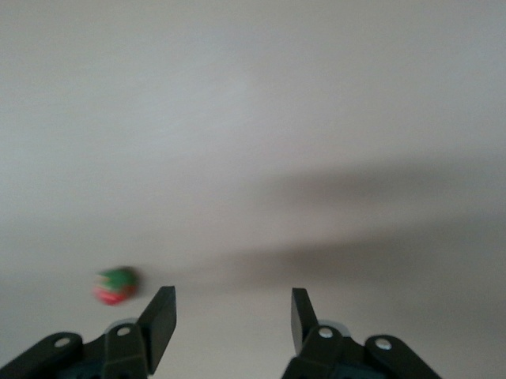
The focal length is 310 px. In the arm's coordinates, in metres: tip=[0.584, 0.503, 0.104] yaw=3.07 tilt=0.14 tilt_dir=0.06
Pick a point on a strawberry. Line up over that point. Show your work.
Strawberry: at (115, 285)
Spot straight below the gripper: (257, 243)
Gap right in the picture ≈ -0.125 m
Gap up in the picture ≈ -0.038 m
Picture right, in the arm's axes = (cos(yaw), sin(yaw)) = (cos(3.07), sin(3.07)) = (-0.997, 0.072)
Picture up, in the arm's axes = (-sin(yaw), cos(yaw)) = (-0.072, -0.997)
Move = gap right * picture right + gap up * picture up = -0.125 * (-0.997, 0.072) + (-0.038) * (-0.072, -0.997) = (0.127, 0.029) m
New position = tip + move = (0.584, 0.503) + (0.127, 0.029) = (0.711, 0.532) m
Length of the move = sqrt(0.127^2 + 0.029^2) = 0.130 m
Already lined up (within 0.02 m)? 0.130 >= 0.02, so no
